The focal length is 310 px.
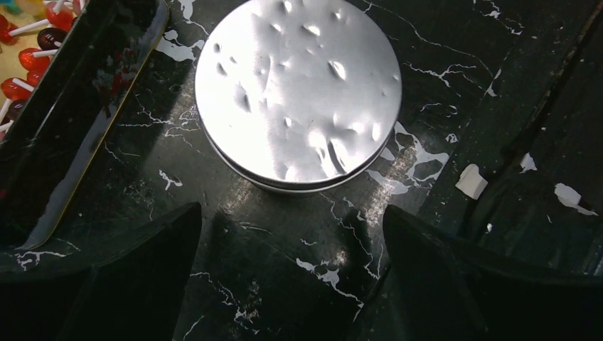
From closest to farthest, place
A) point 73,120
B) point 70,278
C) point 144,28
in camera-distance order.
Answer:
point 70,278
point 73,120
point 144,28

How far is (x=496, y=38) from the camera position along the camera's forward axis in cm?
19.5

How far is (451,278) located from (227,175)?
129 mm

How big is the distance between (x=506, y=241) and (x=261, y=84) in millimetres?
168

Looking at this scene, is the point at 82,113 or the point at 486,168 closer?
the point at 82,113

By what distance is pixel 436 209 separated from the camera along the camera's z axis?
18.7cm

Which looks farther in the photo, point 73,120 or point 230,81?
point 73,120

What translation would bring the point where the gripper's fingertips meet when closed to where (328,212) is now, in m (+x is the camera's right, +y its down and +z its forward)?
(0.021, 0.004, 0.028)

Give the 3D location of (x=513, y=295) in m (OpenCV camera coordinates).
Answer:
(0.044, 0.024, 0.061)

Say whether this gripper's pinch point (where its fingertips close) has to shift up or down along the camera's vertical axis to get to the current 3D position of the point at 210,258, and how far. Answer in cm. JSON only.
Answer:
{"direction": "down", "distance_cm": 3.0}

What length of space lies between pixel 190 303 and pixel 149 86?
13.1 cm

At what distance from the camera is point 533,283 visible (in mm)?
56

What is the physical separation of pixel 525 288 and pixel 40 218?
20.6 cm

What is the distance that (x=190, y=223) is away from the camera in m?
0.136

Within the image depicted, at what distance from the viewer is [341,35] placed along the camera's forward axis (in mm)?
122

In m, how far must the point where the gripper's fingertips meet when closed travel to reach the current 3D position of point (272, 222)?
0.031

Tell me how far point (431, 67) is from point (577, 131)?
9.9cm

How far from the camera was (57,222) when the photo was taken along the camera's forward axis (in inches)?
6.82

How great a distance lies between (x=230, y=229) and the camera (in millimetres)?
176

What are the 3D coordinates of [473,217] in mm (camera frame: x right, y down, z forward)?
(108, 27, 185)

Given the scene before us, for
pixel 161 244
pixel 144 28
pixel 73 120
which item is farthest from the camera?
pixel 144 28

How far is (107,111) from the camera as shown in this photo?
175 mm

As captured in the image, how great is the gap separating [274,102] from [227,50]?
0.029 m

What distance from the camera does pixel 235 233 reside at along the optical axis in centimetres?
17.5

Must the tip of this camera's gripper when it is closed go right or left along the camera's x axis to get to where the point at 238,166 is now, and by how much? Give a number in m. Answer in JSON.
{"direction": "left", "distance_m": 0.019}

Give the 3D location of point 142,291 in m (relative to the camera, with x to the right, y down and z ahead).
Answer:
(-0.047, 0.036, 0.093)

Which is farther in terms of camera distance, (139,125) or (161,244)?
(139,125)
